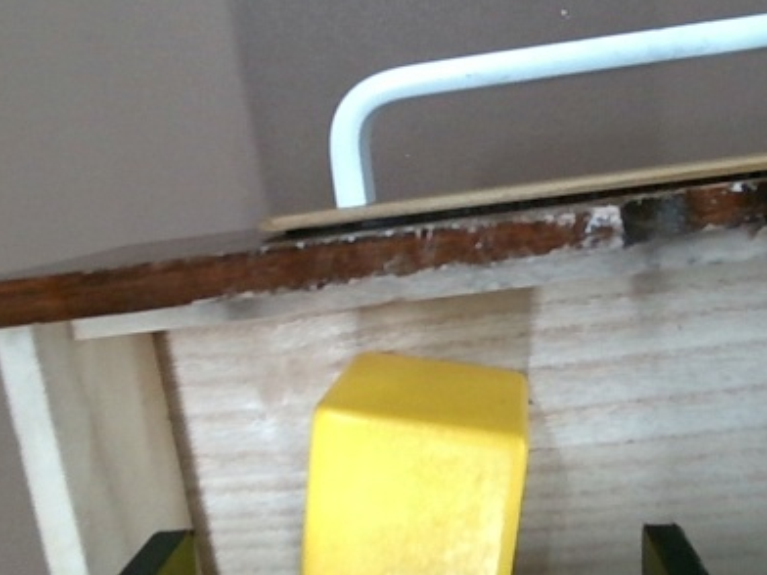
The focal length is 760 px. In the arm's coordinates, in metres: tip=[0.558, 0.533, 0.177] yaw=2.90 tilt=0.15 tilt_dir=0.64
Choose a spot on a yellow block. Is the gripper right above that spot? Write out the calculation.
Yellow block: pixel (419, 439)
Spot straight below the gripper: (425, 521)
Gap right in the image ≈ -0.002 m
Gap up in the image ≈ 0.019 m
Image right, in the arm's axes = (cos(yaw), sin(yaw)) = (cos(2.90), sin(2.90)) = (-0.971, 0.239)
Image up, in the arm's axes = (-sin(yaw), cos(yaw)) = (-0.239, -0.971)
Move = gap right · image right + gap up · image up = -0.002 · (-0.971, 0.239) + 0.019 · (-0.239, -0.971) = (-0.003, -0.019) m
Goal = tip + move = (0.558, 0.533) + (-0.003, -0.019) = (0.555, 0.514) m
Length of the move = √((-0.003)² + (-0.019)²) = 0.019 m
Lined up (within 0.02 m)? 0.019 < 0.02, so yes
